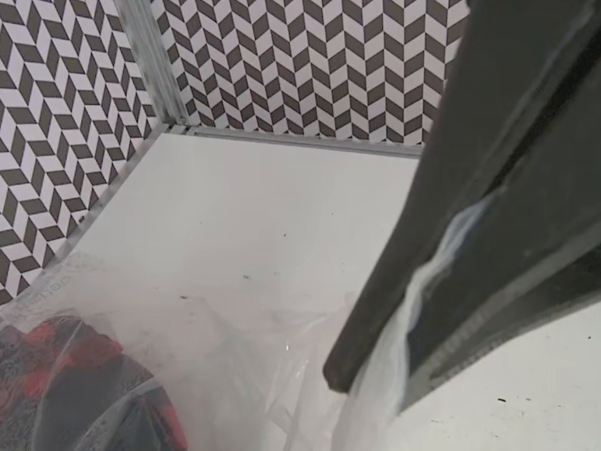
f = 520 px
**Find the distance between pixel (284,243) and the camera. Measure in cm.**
57.6cm

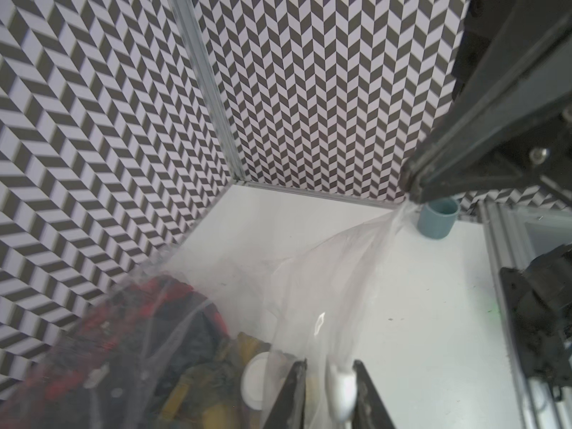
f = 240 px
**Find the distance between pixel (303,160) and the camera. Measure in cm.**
68.5cm

